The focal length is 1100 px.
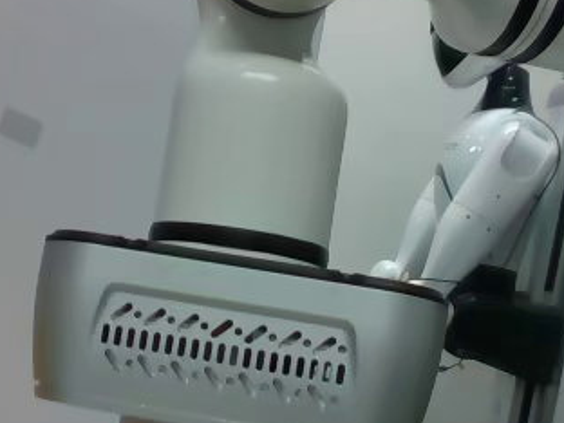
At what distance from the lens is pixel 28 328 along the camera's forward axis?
2.592 ft

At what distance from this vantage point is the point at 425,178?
2.606 metres

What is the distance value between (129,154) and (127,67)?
0.062 metres

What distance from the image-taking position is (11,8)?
0.784m

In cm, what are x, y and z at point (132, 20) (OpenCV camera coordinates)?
(-10.7, -13.7, 78.8)

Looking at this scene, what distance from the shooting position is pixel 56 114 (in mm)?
787

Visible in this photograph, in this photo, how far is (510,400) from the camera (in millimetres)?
2088

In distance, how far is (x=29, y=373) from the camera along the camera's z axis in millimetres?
791

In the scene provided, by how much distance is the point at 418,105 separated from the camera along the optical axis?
8.545ft

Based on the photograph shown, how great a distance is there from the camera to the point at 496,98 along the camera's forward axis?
208.8 cm

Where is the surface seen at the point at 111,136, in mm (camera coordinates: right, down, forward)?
(-123, -54, 789)

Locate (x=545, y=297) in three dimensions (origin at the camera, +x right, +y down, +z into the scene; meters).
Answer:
(0.472, 0.156, 2.029)

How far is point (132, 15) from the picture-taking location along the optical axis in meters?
0.788

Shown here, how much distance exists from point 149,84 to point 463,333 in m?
1.335
